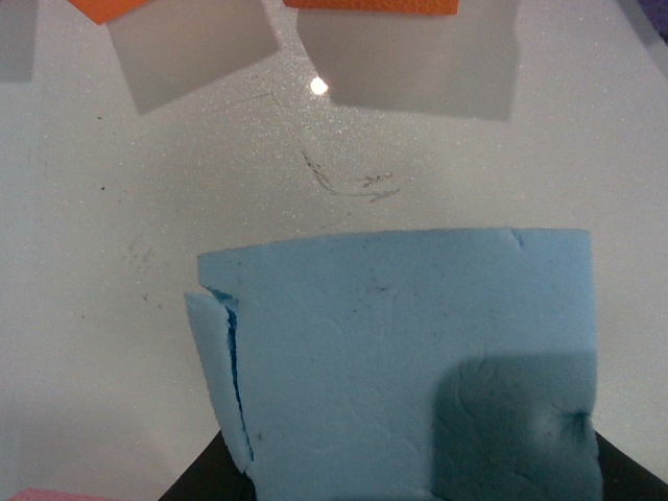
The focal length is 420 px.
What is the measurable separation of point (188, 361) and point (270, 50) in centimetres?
11.9

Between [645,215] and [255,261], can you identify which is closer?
[255,261]

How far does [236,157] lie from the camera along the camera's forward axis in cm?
15.4

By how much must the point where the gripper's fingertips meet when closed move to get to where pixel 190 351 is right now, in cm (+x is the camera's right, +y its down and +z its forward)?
(-6.1, 1.3, 5.3)

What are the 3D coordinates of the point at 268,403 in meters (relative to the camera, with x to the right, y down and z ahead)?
(-0.010, 0.022, 0.063)

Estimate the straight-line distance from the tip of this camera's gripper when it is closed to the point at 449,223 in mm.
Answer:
60

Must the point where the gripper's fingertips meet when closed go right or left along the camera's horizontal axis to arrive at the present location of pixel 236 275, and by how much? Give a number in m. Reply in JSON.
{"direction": "left", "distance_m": 0.023}

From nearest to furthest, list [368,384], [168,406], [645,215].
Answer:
1. [368,384]
2. [645,215]
3. [168,406]

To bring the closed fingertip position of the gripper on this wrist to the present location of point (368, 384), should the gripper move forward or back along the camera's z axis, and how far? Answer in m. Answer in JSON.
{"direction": "back", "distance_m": 0.040}

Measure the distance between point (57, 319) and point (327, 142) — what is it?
12.6 centimetres

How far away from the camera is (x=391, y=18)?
0.146 m

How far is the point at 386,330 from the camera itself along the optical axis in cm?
6.0

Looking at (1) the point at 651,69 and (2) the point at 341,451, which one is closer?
(2) the point at 341,451

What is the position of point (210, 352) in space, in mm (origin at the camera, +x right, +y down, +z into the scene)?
(-19, 15, 65)

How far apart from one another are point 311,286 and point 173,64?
138 millimetres

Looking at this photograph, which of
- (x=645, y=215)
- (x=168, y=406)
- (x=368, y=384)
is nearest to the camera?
(x=368, y=384)

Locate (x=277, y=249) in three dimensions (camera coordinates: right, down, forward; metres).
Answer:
(-0.009, -0.001, 0.064)

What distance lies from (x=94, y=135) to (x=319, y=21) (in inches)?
3.88

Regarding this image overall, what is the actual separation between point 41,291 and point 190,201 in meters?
0.073

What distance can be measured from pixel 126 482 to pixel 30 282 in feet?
0.287

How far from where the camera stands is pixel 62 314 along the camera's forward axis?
6.41 inches

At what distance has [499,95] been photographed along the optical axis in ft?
0.455

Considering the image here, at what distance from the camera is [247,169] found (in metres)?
0.153

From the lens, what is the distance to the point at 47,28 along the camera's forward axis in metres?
0.170

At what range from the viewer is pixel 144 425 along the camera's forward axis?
153mm

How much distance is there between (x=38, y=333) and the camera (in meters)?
0.164
